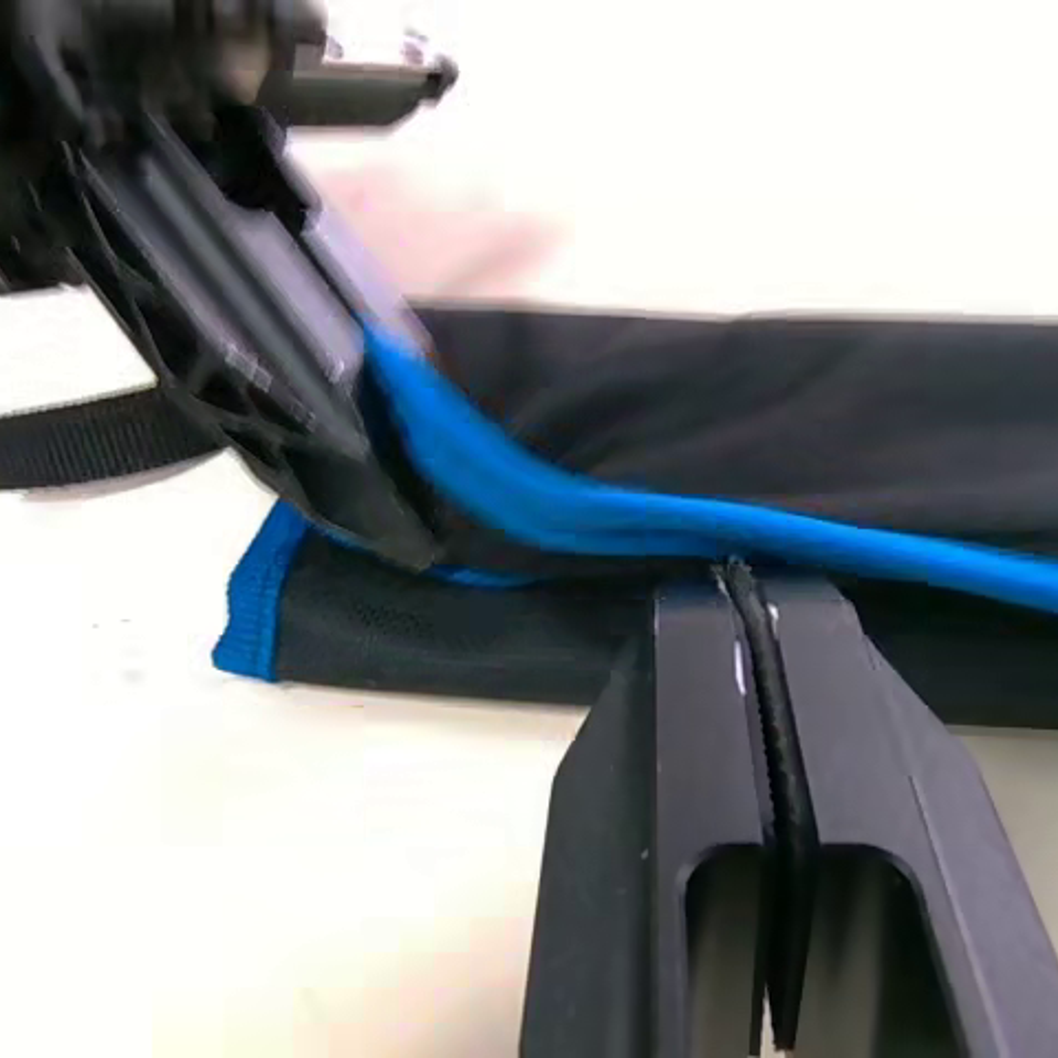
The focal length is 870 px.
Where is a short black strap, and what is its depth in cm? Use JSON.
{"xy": [133, 430], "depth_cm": 15.9}
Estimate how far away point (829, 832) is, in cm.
5.7
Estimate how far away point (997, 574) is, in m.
0.098
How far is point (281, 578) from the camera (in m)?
0.142
